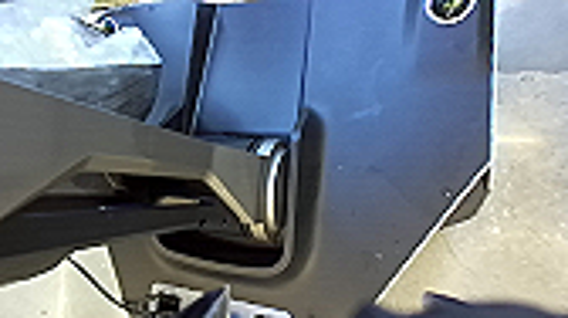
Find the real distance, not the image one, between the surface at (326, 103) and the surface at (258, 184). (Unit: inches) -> About 6.0 in apart.
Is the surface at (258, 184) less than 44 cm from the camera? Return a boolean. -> True
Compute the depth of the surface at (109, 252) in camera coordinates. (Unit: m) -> The camera is 0.512 m from the surface at (109, 252).
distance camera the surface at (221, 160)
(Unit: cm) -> Around 28.6 cm.
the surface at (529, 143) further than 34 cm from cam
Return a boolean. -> True
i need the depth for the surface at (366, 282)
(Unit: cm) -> About 37.6 cm from the camera.
